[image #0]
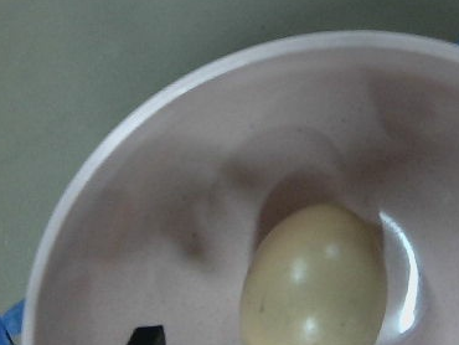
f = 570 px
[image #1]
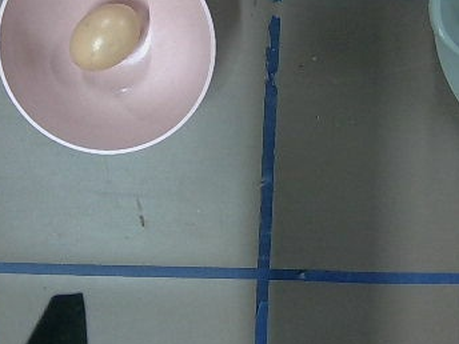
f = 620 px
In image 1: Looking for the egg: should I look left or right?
left
